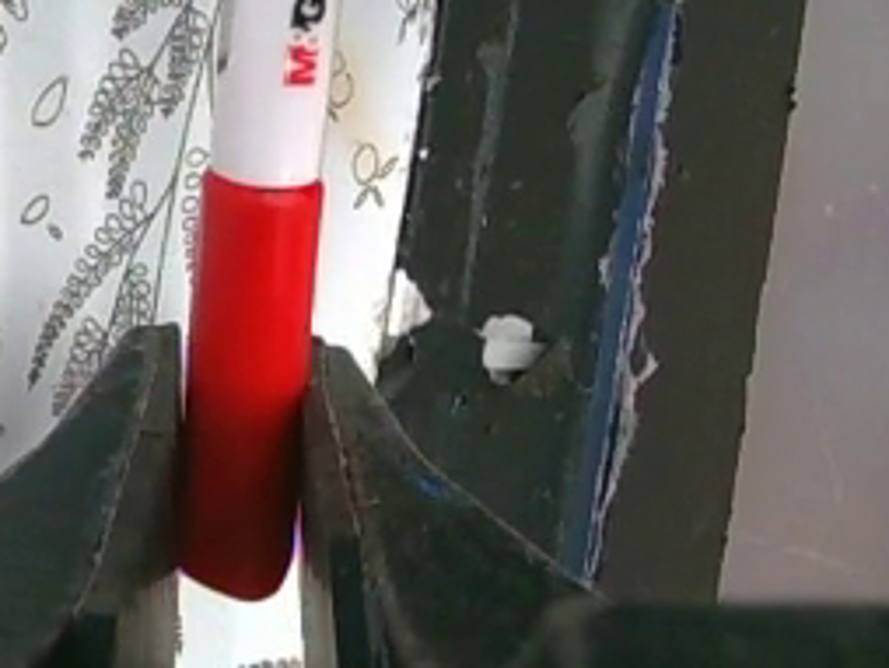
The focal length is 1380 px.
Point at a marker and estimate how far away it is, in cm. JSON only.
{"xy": [250, 375], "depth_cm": 12.4}
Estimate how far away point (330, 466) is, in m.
0.108
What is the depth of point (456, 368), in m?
0.232
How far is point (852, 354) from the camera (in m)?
0.337
